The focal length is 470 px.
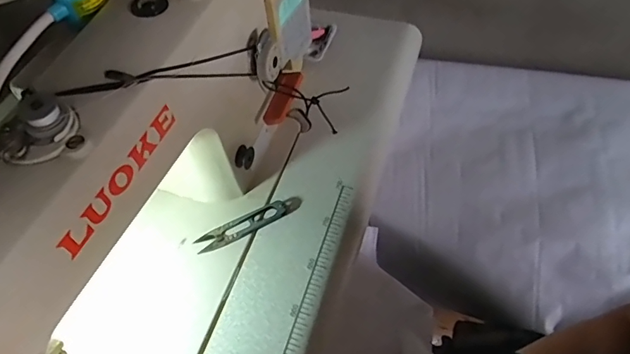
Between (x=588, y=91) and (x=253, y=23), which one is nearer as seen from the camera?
(x=253, y=23)

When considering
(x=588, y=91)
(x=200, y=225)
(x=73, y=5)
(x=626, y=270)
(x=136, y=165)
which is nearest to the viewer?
(x=136, y=165)

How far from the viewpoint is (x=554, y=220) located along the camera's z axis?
2.362 feet

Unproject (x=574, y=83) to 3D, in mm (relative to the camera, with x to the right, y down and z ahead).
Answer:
(509, -183, 920)

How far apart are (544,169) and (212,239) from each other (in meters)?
0.585

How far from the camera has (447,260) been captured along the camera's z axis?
724 mm

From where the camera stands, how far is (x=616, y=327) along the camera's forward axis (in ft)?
1.167

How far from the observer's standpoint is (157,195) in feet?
1.765

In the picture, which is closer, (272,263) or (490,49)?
(272,263)

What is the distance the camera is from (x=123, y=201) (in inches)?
13.06

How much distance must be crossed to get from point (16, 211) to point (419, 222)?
1.880 ft

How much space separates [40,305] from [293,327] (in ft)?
0.742

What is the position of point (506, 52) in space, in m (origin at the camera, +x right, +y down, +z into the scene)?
(0.428, -0.279, 1.048)

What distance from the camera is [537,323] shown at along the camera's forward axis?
0.691 metres

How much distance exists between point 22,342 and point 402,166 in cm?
59.4

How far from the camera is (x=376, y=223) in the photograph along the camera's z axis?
74.0cm

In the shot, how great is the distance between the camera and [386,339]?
56.6 centimetres

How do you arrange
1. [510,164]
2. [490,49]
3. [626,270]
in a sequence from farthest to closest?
[490,49] > [510,164] > [626,270]

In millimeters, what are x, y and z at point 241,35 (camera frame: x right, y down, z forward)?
(-69, -134, 444)

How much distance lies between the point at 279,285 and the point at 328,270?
2.05 inches

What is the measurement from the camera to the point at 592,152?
2.611ft

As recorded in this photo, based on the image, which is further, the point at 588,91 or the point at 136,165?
the point at 588,91

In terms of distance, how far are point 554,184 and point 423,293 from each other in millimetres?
278
